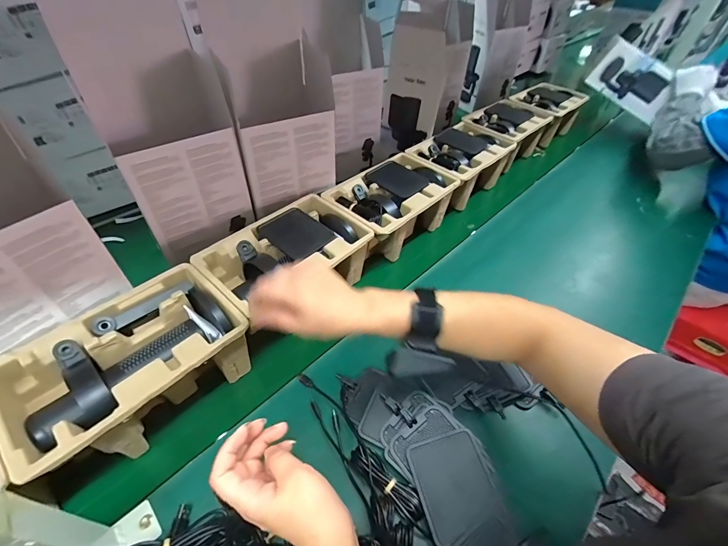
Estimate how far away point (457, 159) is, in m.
0.718
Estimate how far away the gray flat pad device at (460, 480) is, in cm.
36.6
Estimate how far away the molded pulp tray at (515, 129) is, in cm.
89.1
